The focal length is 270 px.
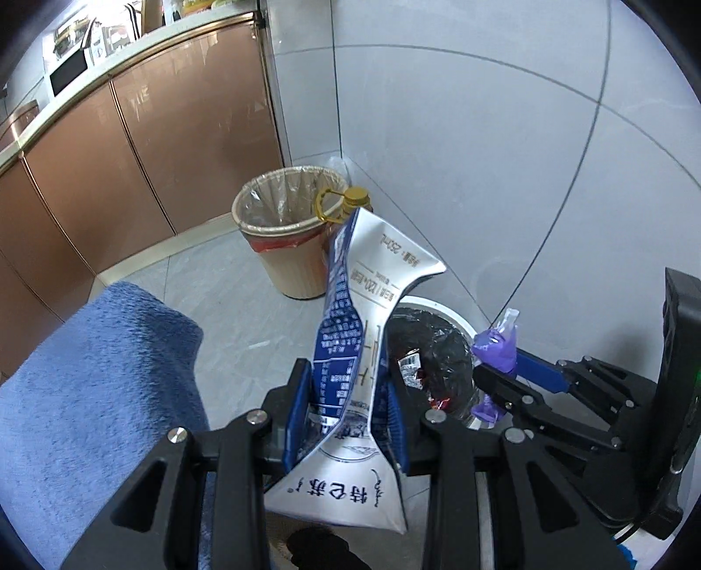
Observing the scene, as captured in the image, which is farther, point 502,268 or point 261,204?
point 261,204

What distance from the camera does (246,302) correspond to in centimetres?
74.3

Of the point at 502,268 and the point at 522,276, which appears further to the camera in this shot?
the point at 502,268

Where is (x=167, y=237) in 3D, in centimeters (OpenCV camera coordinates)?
(-66.3, -21.1, 81.1)

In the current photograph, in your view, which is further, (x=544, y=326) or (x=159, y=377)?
(x=544, y=326)

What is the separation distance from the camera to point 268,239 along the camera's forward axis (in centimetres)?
51.6

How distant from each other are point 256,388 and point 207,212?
62.3 cm

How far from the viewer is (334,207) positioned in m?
0.470

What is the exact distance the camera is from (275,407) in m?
0.085

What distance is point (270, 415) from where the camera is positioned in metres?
0.079

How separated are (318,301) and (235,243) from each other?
1.367ft

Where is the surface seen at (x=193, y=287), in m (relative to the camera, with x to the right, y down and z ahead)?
(-0.508, -0.023, 0.787)

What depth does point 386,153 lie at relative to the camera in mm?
444

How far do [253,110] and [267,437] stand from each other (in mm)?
841

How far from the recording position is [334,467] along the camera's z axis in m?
0.078

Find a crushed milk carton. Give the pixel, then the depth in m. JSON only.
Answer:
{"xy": [355, 333], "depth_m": 0.101}

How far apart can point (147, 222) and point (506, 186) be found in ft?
3.314

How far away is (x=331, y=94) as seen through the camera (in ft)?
1.728
